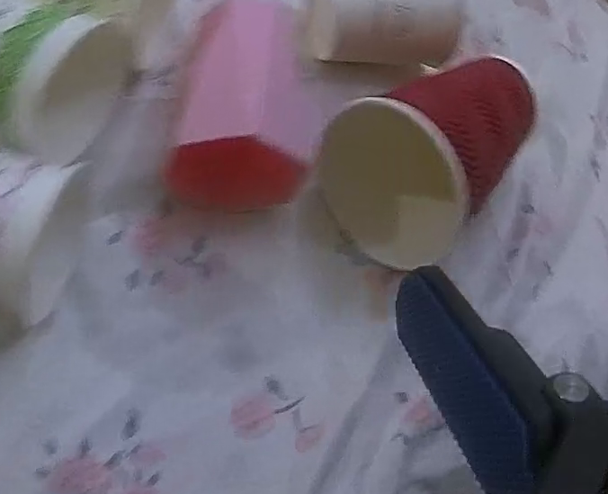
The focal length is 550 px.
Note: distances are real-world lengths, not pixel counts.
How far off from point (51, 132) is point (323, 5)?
16.9 cm

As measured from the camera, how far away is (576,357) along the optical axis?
0.303 metres

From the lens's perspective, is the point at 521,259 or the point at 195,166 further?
the point at 521,259

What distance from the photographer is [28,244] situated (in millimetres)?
175

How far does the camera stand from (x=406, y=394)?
27.3 centimetres

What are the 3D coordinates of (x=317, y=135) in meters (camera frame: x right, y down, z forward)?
(0.008, -0.061, 0.304)

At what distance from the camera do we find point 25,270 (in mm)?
175

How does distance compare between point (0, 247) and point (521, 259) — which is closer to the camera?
point (0, 247)

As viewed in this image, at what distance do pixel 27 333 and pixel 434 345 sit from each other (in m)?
0.188

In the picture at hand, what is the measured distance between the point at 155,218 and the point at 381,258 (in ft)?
0.387

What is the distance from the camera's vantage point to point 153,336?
0.812 feet

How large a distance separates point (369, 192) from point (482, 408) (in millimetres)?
199

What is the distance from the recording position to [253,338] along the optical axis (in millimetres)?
264

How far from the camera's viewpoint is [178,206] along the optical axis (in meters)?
0.272

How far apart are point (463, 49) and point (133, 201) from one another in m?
0.247

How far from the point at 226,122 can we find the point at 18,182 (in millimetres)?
89

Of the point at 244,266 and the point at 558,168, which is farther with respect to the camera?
the point at 558,168

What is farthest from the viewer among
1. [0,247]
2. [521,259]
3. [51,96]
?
[521,259]

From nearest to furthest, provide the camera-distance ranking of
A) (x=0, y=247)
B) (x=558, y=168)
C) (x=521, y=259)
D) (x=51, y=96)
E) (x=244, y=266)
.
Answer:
1. (x=0, y=247)
2. (x=51, y=96)
3. (x=244, y=266)
4. (x=521, y=259)
5. (x=558, y=168)

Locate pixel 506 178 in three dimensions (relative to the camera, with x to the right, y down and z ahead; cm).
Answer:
(13.2, -3.7, 34.1)

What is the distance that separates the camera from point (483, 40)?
14.45 inches

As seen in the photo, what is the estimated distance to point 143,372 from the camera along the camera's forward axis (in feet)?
0.789

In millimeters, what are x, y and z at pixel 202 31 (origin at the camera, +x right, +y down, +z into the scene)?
(-50, -109, 263)
